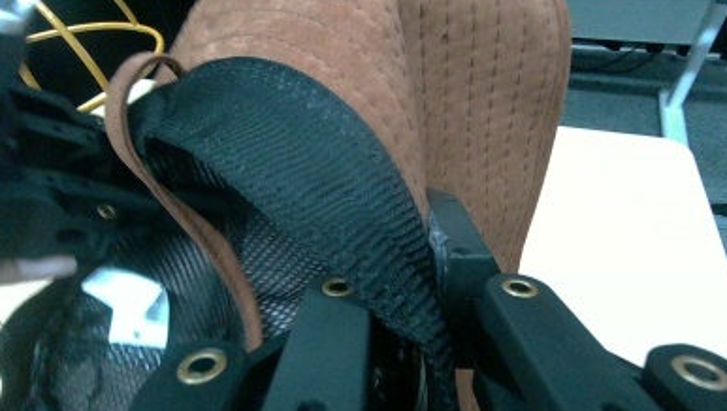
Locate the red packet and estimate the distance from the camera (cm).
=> Not in frame
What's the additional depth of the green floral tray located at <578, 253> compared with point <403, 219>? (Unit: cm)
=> Green floral tray not found
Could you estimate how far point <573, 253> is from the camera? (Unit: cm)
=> 34.1
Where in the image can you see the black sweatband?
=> <343, 178>
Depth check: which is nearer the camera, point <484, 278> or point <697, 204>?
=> point <484, 278>
